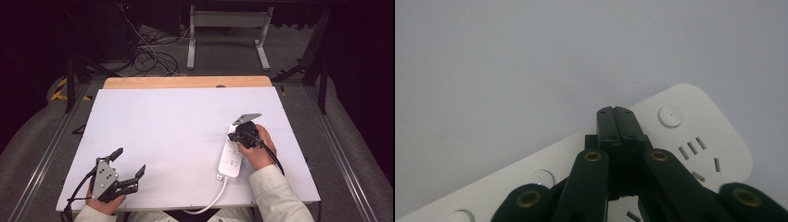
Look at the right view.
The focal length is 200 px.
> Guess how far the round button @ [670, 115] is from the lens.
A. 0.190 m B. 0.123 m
B. 0.123 m
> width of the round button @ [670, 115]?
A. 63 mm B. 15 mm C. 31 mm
B. 15 mm
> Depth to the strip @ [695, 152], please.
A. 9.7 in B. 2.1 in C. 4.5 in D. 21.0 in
C. 4.5 in
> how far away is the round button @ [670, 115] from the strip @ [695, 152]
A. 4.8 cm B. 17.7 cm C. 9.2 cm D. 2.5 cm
D. 2.5 cm
